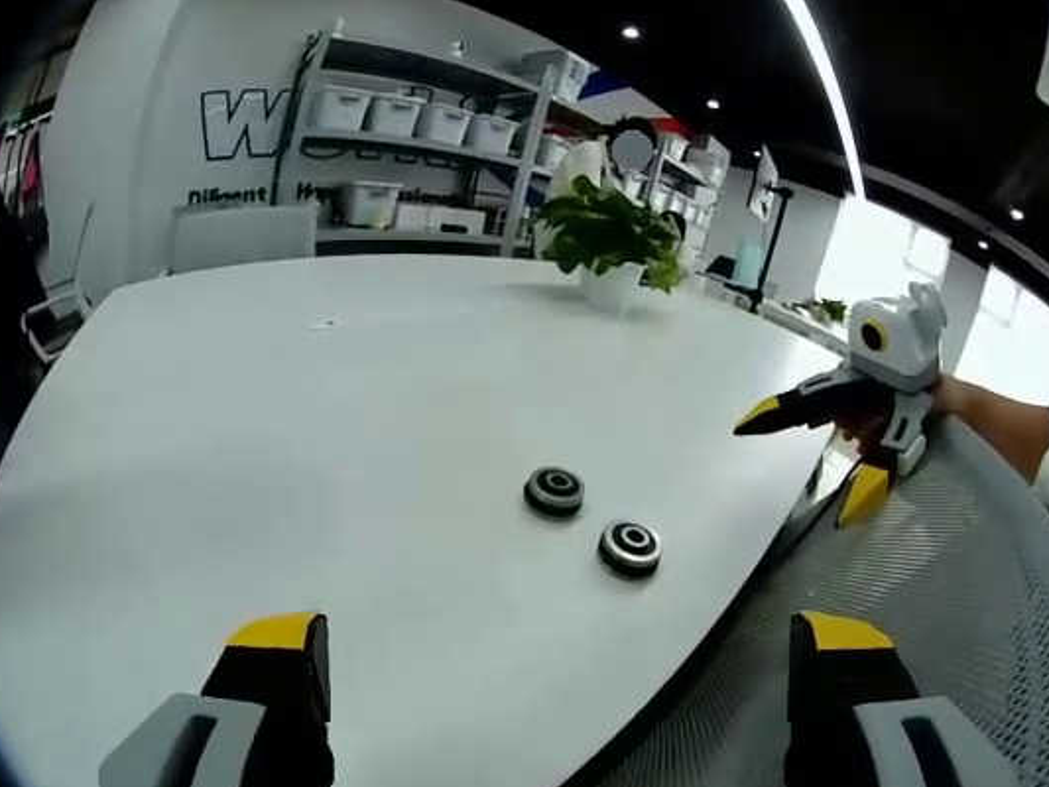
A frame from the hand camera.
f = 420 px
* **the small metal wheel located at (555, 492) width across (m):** 0.040
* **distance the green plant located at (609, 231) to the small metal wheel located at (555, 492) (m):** 0.755
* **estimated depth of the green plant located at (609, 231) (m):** 0.858
